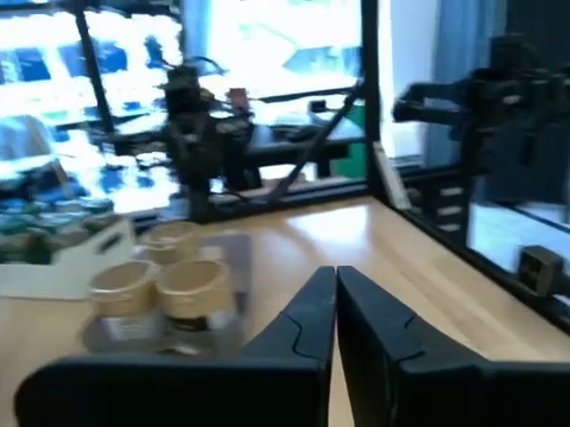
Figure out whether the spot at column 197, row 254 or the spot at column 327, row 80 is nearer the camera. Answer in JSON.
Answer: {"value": "spot at column 197, row 254"}
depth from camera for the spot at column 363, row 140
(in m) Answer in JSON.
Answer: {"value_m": 0.750}
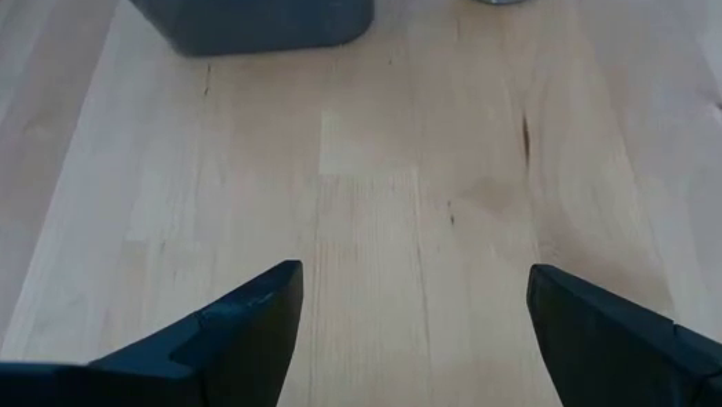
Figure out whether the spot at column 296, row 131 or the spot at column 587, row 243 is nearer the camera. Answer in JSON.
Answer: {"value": "spot at column 587, row 243"}
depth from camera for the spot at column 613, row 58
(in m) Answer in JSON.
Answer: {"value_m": 0.217}
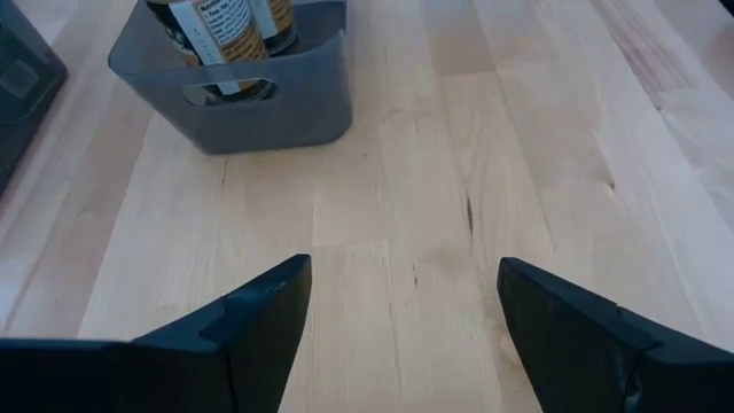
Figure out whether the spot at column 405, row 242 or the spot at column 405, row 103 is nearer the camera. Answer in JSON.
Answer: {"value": "spot at column 405, row 242"}
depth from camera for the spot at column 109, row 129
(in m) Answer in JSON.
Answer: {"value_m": 0.300}
